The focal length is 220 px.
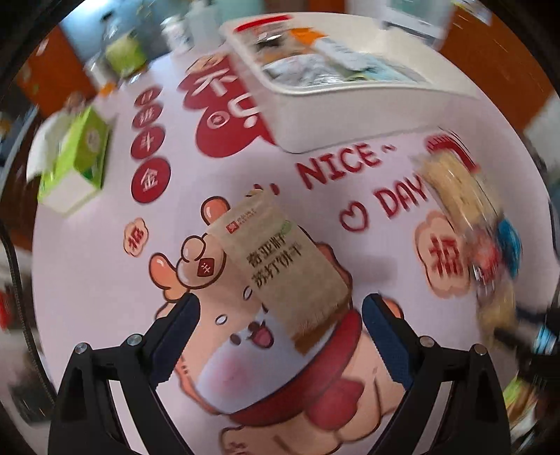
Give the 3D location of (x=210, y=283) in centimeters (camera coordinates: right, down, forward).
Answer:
(-5.7, 3.9, 17.2)

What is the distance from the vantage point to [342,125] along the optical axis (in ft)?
0.579

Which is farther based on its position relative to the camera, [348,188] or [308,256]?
[348,188]

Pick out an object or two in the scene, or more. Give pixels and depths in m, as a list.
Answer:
- kraft-paper pack (283, 265): 0.161 m

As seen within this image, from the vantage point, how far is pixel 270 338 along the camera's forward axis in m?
0.158

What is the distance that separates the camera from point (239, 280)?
172mm

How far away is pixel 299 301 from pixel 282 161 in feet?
0.437

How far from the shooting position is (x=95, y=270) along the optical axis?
176 millimetres

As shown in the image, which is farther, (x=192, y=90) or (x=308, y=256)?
(x=192, y=90)

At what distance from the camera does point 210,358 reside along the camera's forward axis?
0.502 ft

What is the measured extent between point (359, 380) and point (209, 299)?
0.481 ft

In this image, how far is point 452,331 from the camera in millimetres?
150

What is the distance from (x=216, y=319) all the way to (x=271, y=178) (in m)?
0.136

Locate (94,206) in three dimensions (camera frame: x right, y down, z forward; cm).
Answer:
(-23.7, -4.0, 19.9)

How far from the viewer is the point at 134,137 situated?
0.753ft

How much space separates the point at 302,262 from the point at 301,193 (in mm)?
68

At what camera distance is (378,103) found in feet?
0.498

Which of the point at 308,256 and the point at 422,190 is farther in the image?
the point at 422,190
